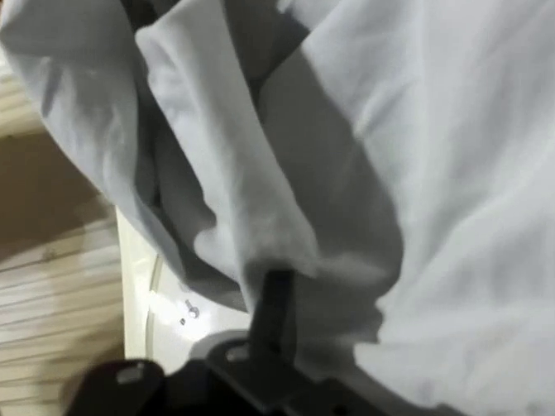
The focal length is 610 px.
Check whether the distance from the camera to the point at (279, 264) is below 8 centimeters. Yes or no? No
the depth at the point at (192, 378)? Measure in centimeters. Around 11.7 centimeters.
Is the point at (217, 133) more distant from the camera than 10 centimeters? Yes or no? Yes
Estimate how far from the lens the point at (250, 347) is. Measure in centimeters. Looks like 11.8 centimeters.
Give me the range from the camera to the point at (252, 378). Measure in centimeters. Maybe 10.8 centimeters.
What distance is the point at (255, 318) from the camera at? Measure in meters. I'd estimate 0.131 meters.
